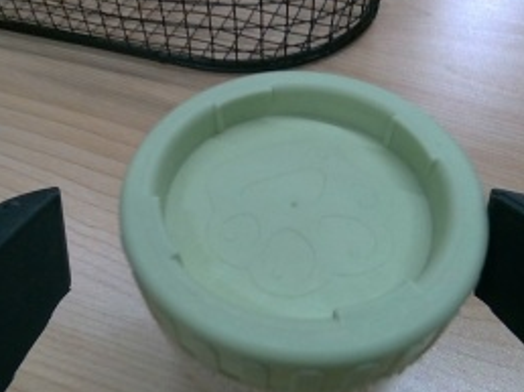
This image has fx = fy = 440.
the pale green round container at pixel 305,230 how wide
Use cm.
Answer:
about 7.8 cm
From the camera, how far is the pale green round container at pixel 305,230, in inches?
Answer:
about 3.9 in
